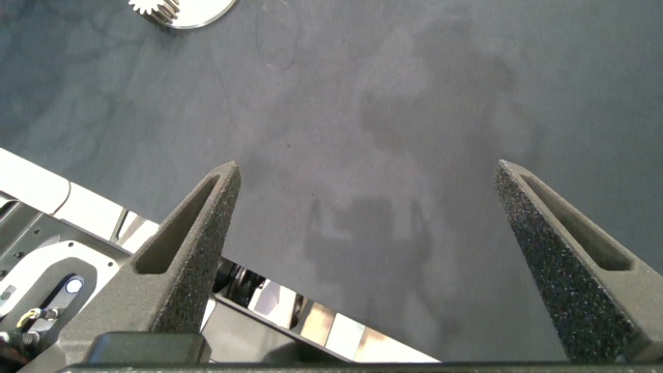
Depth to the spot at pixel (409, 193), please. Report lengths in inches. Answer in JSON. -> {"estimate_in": 13.7}
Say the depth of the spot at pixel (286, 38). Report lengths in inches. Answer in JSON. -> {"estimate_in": 14.2}
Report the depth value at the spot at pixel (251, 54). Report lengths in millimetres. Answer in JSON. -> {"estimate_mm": 365}
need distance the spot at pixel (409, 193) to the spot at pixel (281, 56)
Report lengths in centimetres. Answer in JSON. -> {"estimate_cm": 20.1}
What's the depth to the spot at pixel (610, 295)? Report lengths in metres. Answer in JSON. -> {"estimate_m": 0.071}
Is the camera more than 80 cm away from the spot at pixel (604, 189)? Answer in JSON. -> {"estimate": false}
